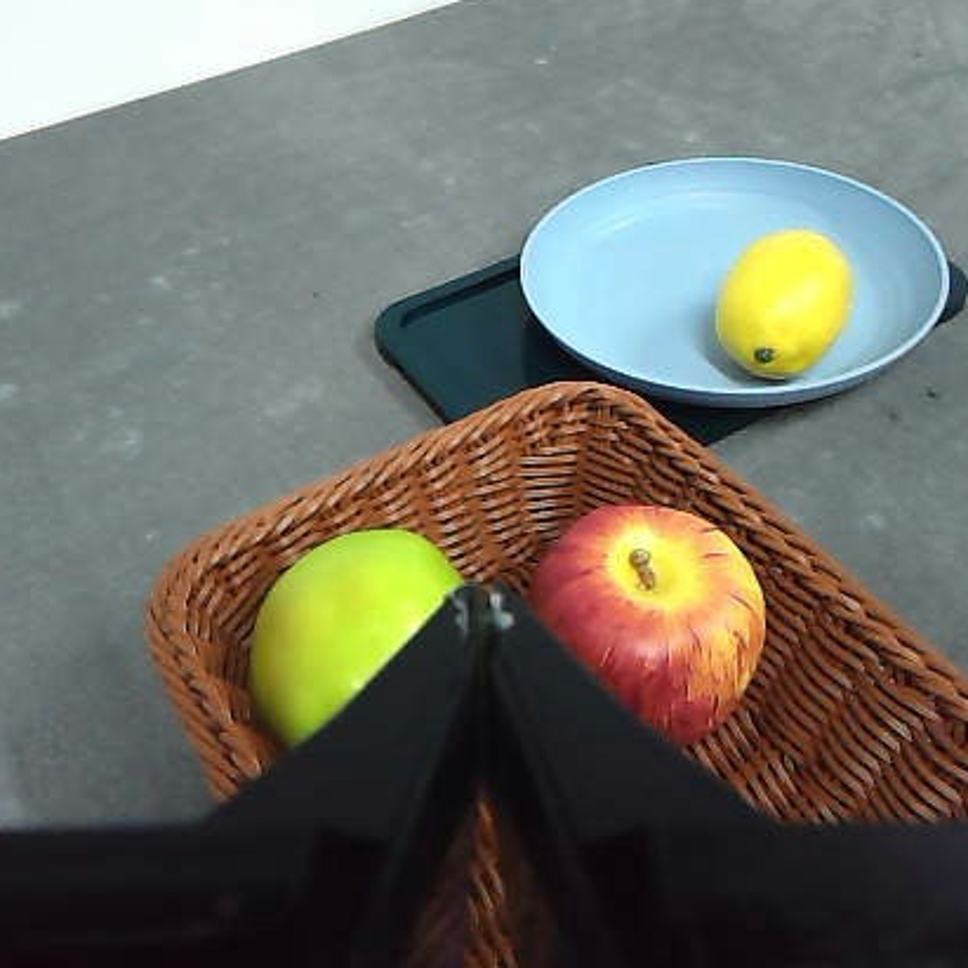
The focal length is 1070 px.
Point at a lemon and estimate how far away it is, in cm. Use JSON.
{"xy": [785, 295], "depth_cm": 45.3}
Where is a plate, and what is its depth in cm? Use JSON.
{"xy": [630, 262], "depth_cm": 57.0}
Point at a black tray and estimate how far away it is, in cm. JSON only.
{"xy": [467, 342], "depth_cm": 53.3}
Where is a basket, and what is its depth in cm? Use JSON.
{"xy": [853, 726], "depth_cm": 33.0}
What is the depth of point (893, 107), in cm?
68.5
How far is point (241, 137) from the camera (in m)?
0.71
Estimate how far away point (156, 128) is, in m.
0.72
